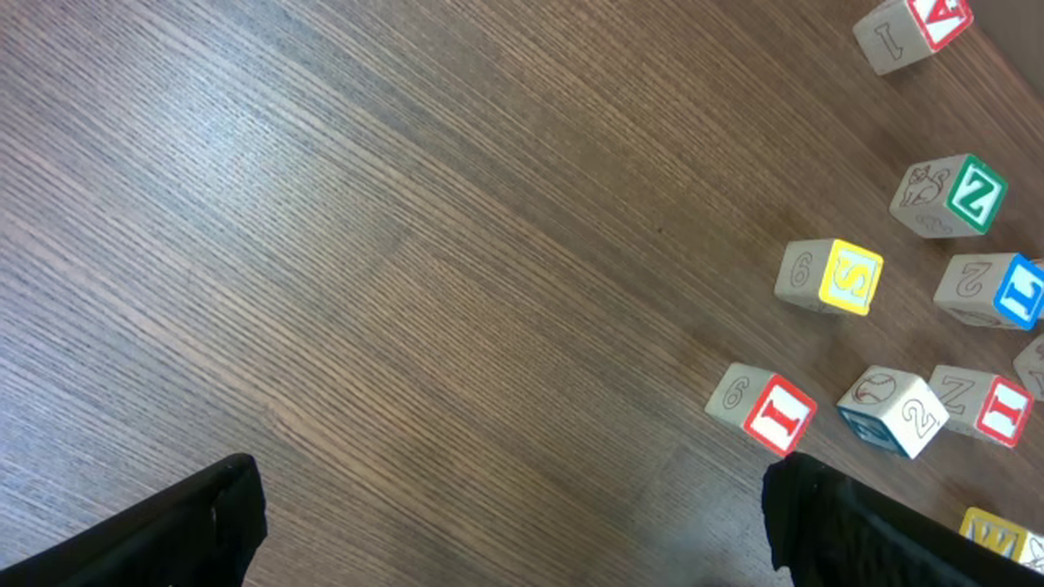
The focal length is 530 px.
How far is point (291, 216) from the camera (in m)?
0.218
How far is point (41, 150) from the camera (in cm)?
19.7
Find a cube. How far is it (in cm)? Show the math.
Location: (893, 413)
Edges: (866, 441), (922, 379)
Apparent size = sqrt((922 - 866)**2 + (441 - 379)**2) = 84 px
Physical size ~ 4.2 cm
Depth = focal length * physical size / apparent size = 530 * 4.2 / 84 = 26.5 cm
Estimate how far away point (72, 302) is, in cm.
20.1
